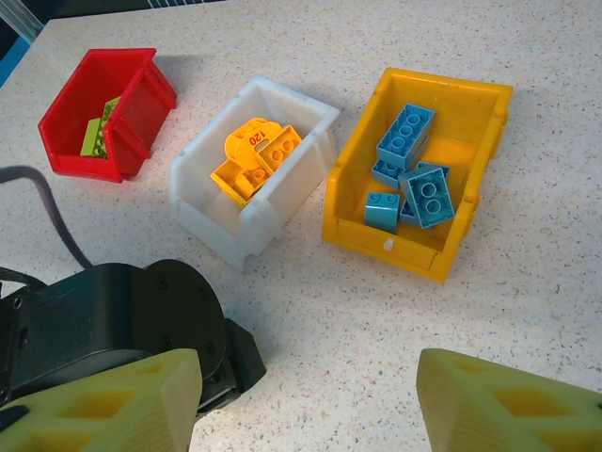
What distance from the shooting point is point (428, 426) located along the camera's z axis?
3.43 inches

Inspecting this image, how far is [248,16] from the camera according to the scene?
59.8 cm

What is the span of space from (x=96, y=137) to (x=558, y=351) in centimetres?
57.7

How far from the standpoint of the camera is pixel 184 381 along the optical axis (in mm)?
82

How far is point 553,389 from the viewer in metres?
0.07

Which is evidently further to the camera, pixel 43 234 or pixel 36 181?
pixel 36 181

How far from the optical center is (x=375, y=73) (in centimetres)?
47.5

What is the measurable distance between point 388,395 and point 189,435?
262 mm

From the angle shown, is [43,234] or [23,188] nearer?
[43,234]

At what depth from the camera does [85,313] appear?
13.6 centimetres

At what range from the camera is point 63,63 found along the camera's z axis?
2.217ft

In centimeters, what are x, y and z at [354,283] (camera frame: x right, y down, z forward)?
(5.1, 5.3, 36.1)

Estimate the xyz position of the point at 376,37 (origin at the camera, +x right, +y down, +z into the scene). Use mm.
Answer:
(102, -265, 504)

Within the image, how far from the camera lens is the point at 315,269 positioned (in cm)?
37.7

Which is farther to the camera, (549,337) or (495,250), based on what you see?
(495,250)

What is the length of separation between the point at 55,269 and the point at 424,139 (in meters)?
0.47

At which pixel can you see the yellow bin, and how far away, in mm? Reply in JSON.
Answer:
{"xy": [353, 193], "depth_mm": 368}

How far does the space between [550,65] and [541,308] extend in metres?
0.29
